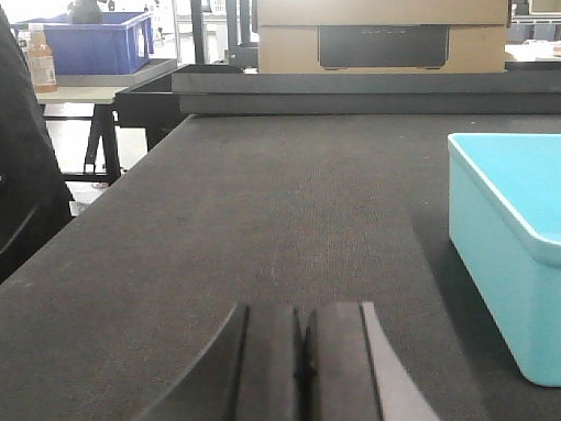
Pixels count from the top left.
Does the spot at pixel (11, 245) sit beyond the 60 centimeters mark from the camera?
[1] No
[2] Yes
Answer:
2
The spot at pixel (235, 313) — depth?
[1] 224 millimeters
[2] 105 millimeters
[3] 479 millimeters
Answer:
2
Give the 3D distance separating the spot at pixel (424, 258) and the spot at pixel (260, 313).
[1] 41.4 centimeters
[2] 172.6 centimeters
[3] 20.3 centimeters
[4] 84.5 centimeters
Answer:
1
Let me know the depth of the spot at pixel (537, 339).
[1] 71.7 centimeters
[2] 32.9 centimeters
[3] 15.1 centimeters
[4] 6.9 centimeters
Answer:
2
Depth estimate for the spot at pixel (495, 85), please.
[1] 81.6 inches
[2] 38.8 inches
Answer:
2
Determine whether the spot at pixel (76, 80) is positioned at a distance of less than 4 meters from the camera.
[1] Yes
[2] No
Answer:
1
